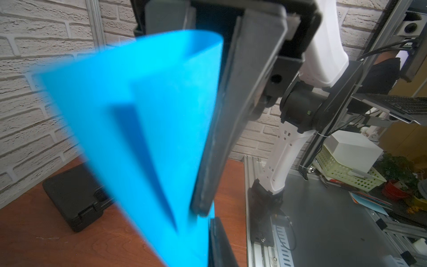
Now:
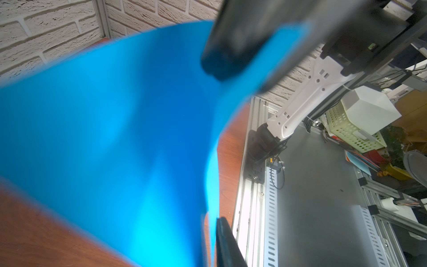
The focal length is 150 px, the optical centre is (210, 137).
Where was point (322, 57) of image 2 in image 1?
[282, 122]
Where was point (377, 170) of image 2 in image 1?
[392, 208]
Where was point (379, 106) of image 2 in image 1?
[358, 145]
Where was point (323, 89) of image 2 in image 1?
[290, 145]
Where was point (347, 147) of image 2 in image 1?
[350, 188]
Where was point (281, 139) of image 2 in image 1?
[273, 193]
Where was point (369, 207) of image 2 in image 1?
[402, 255]
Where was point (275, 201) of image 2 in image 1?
[291, 266]
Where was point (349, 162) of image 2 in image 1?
[359, 204]
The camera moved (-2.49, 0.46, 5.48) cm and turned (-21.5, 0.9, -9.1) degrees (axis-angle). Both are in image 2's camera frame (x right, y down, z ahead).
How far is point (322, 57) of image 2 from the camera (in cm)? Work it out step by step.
Same point in image 1: (282, 122)
Lens distortion: small
Corrected for the turn = (282, 122) rotated by (21.5, -0.9, 9.1) degrees = (293, 74)
Parallax in x = 293 - 322 = -29 px
Pixels from centre = 293 - 210 = 83 px
Depth = (focal length × move right - pixels from centre × move ahead) / parallax = (150 × (-2.49) - 83 × 5.48) / (-29) = (-373.5 - 454.84) / (-29) = -828.34 / (-29) = 28.6 cm
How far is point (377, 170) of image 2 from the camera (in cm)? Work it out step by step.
Same point in image 1: (392, 208)
Lens distortion: small, but non-square pixels can throw off triangulation
Estimated depth ≈ 68.0 cm
